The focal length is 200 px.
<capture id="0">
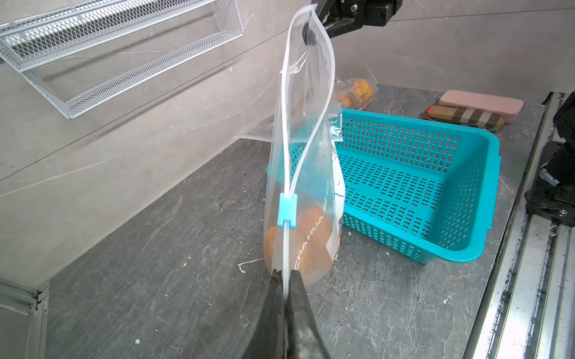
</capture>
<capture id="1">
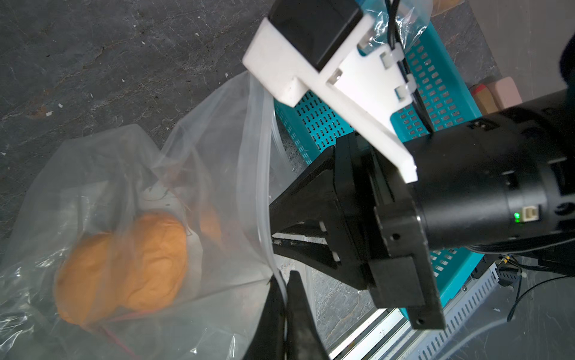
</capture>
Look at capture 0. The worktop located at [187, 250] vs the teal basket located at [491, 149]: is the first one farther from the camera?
Yep
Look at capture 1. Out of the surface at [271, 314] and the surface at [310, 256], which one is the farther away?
The surface at [310, 256]
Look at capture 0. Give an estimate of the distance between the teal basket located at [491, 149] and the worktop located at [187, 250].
Roughly 0.608 m
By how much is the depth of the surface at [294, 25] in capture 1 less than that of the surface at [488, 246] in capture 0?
0.250 m
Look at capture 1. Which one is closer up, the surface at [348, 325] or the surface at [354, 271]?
The surface at [354, 271]
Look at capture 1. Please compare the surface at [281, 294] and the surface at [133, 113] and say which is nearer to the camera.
The surface at [281, 294]
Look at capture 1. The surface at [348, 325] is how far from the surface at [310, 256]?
Roughly 0.264 m
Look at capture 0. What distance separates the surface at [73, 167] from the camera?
Roughly 0.482 m
